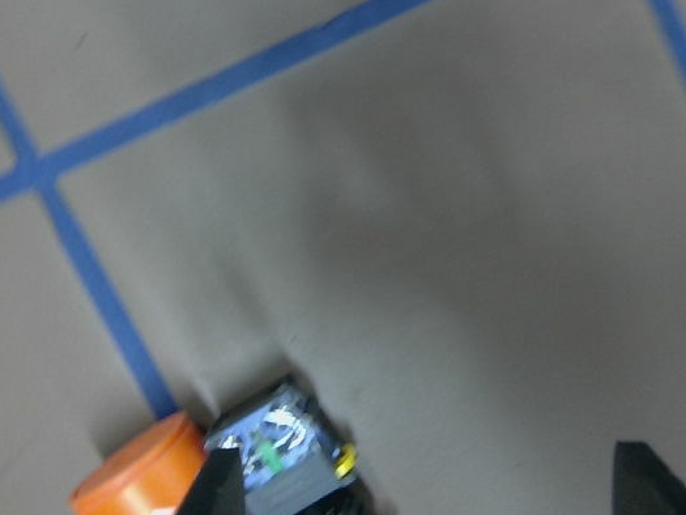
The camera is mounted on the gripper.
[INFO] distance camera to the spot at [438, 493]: 9.5 in
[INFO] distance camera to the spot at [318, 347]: 9.2 in
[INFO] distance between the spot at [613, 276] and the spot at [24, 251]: 8.7 in
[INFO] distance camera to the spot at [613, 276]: 8.8 in
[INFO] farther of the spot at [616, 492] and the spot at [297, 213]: the spot at [297, 213]
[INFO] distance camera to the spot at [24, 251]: 9.1 in
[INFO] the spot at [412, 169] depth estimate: 9.0 in
